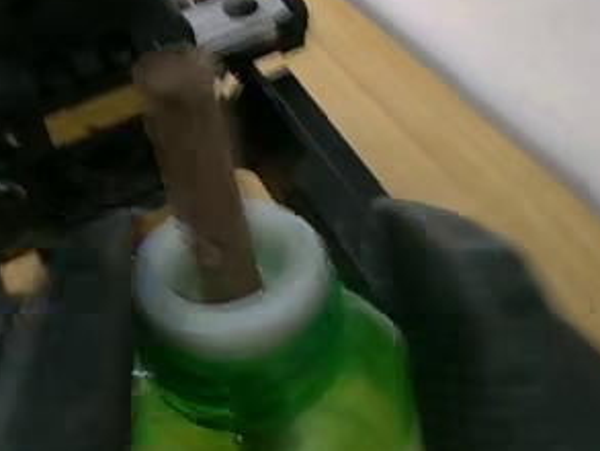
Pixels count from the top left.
deeper object, the surface at x=199, y=117 vs the surface at x=357, y=25 - The surface at x=357, y=25.
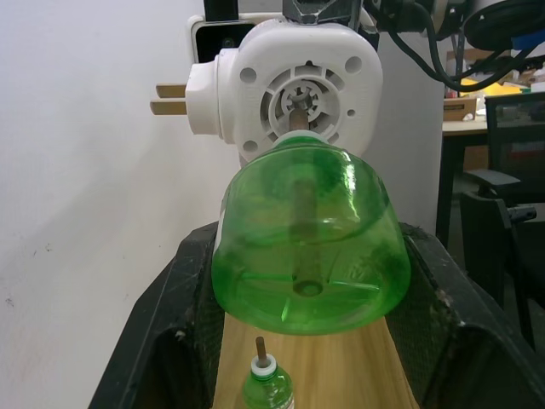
deeper object, the surface at x=197, y=95 vs the surface at x=356, y=257 - The surface at x=197, y=95.
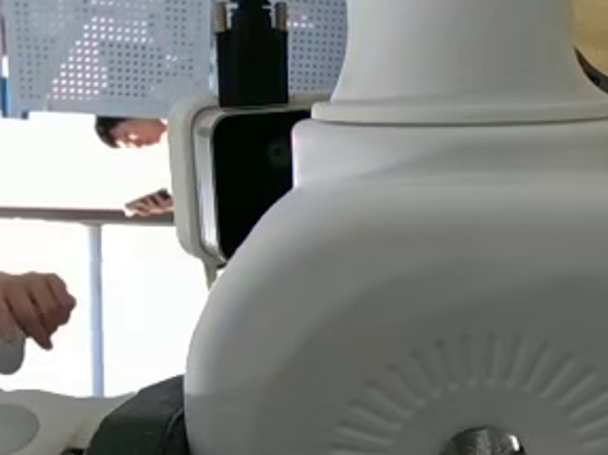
deeper object, the surface at x=534, y=32 vs the surface at x=259, y=3 - The surface at x=259, y=3.
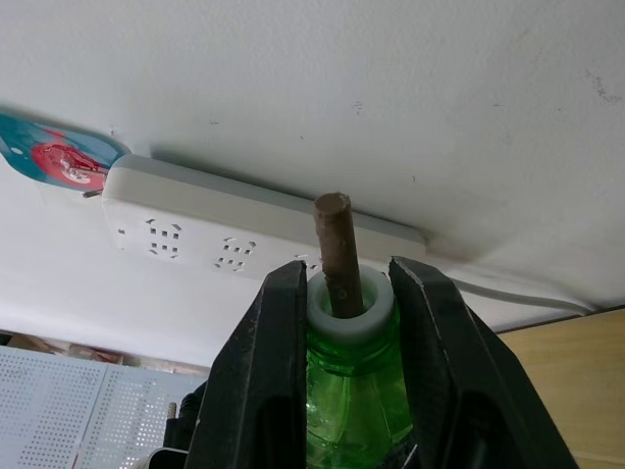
deeper object, the surface at x=410, y=139 vs the surface at x=520, y=379 - The surface at x=410, y=139.
